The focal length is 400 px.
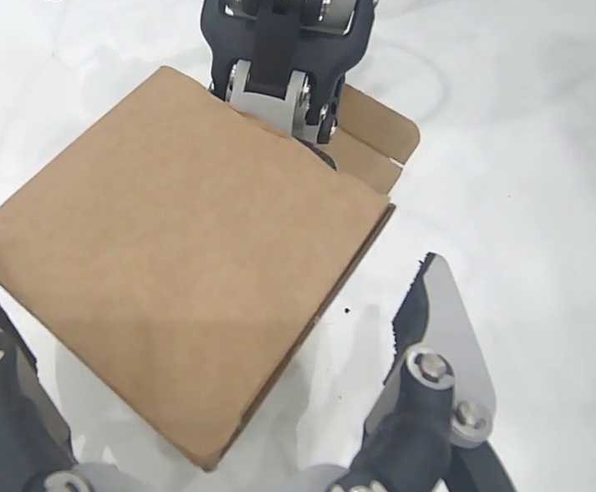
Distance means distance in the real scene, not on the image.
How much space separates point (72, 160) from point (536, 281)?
0.21 m

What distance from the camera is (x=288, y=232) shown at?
0.335ft

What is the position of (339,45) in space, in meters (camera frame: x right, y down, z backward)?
(0.012, -0.057, -0.116)

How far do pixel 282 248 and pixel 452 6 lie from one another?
279mm

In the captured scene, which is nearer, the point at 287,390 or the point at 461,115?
the point at 287,390

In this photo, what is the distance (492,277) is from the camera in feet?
0.67

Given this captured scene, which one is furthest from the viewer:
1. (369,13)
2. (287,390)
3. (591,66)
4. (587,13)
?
(587,13)

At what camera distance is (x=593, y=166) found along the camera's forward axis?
0.815 feet

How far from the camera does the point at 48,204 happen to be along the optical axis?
93mm

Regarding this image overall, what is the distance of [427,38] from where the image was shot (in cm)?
27.3

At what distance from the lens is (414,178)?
8.70 inches

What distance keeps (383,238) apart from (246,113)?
10.8 cm

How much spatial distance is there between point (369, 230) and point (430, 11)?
0.25 m

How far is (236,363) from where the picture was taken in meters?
0.09

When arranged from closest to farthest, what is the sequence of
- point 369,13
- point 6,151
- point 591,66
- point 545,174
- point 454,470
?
point 454,470
point 369,13
point 6,151
point 545,174
point 591,66

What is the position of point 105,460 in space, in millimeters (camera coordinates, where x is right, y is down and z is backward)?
(-70, 80, -138)

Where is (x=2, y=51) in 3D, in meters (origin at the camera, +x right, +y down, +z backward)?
(-0.180, -0.121, -0.210)

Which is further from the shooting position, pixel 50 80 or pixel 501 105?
pixel 501 105

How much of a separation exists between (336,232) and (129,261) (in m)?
0.05

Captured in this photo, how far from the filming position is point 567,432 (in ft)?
0.58

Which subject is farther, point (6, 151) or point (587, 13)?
point (587, 13)

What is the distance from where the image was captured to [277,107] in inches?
4.50

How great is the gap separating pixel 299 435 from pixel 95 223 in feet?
0.37
